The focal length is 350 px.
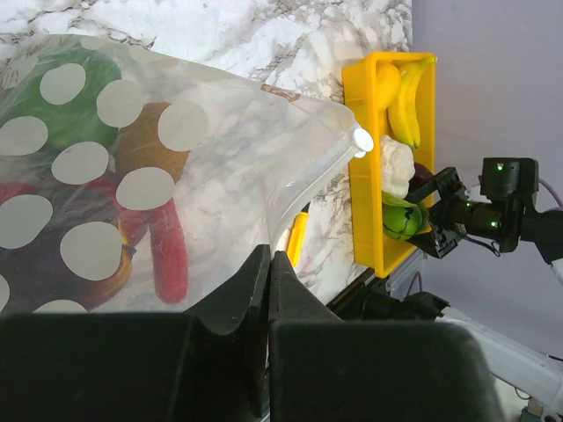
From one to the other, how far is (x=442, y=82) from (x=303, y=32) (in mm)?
411

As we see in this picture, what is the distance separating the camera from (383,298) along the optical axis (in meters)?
0.664

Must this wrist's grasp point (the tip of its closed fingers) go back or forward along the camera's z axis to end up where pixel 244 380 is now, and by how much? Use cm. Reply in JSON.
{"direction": "back", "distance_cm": 8.7}

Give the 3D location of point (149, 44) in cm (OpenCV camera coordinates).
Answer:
(-12.5, -16.0, 31.9)

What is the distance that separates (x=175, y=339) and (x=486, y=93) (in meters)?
0.819

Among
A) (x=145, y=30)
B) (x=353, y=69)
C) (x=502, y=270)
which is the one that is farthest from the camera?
(x=502, y=270)

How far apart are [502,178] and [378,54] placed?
0.833 feet

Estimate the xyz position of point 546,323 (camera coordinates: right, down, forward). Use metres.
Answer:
(0.592, 0.243, 0.767)

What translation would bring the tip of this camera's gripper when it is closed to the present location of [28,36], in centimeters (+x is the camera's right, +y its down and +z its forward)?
(-18.3, -15.1, 10.4)

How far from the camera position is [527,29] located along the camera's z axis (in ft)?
2.017

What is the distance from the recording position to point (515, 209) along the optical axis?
1.597 feet

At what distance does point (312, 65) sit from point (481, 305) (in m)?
0.727

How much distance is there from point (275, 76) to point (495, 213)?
375 mm

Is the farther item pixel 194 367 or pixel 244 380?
pixel 244 380

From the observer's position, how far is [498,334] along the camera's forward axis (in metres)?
0.547

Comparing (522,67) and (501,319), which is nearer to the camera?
(522,67)

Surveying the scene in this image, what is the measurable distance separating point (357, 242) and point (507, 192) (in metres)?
0.248

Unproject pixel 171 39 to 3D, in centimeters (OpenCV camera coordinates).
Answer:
(-11.0, -17.1, 33.2)

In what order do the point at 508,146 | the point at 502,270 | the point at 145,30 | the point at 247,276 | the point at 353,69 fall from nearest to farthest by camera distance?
the point at 247,276 < the point at 145,30 < the point at 353,69 < the point at 508,146 < the point at 502,270

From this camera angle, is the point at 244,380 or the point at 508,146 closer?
the point at 244,380

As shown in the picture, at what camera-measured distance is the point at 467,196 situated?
1.964 ft

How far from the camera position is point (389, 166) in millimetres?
554

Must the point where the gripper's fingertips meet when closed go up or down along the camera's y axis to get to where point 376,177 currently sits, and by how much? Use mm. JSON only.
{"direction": "up", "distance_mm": 79}

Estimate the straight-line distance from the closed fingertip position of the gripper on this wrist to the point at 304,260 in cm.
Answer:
39.3

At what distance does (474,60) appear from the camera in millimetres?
681

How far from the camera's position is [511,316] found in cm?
81.4

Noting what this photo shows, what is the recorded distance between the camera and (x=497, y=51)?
2.145ft
